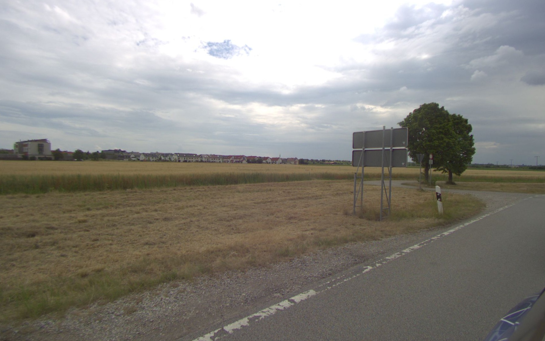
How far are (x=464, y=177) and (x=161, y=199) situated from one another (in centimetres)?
4600

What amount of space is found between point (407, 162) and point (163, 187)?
45.4 feet

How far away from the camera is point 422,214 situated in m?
9.76

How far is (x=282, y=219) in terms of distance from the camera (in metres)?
9.26

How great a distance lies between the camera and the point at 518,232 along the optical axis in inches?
292

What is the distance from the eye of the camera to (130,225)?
26.4ft

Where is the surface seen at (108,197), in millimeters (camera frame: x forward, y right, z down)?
(12893, -7056, 1130)

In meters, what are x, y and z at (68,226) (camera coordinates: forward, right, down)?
(7.53, -5.16, 1.36)

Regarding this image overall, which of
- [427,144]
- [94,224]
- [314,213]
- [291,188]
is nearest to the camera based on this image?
[94,224]

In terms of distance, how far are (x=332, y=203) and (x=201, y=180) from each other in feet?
38.7

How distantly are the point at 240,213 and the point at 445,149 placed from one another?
29026mm

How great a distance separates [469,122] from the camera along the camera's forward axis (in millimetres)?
36895

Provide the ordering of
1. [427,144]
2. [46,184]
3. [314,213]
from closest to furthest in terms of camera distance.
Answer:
[314,213]
[46,184]
[427,144]

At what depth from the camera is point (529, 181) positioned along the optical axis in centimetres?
4079

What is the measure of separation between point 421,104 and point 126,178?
29731mm

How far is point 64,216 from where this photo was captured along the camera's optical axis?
28.9 ft

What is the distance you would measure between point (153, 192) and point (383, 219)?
1160 cm

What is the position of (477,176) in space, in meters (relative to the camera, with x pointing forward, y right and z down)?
(47.55, 31.93, 0.92)

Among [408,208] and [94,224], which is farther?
[408,208]

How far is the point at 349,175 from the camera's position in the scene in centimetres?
4091

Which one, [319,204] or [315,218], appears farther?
[319,204]

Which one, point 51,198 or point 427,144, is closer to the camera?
point 51,198

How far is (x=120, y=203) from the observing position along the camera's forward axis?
38.6ft
